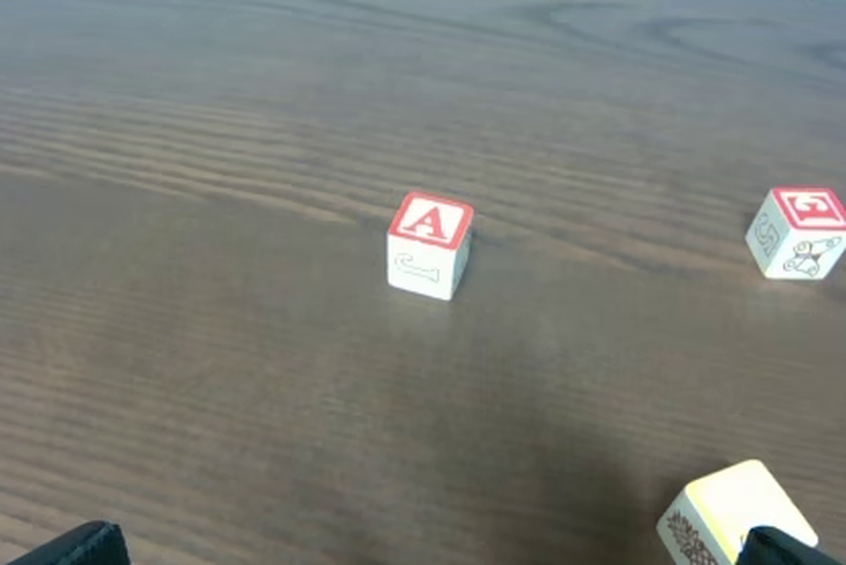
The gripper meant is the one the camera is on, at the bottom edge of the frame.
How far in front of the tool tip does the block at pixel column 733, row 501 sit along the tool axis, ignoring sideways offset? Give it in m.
About 0.085m.

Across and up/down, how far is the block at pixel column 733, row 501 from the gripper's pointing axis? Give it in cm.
Move 9.4cm to the right and 6.3cm down.

